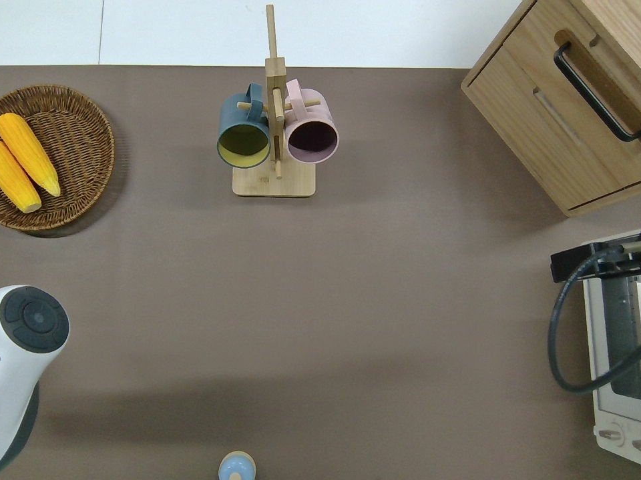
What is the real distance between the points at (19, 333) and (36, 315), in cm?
2.6
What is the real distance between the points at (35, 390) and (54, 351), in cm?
5.1
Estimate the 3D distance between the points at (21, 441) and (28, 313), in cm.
11.6
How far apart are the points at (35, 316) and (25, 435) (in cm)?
10.8
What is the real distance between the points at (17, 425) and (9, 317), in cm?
9.7
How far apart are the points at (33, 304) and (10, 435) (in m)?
0.11
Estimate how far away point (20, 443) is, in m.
0.42
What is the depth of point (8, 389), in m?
0.40
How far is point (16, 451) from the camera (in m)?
0.41
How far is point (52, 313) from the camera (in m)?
0.44
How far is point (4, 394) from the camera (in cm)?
39.8
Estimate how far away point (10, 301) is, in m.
0.41
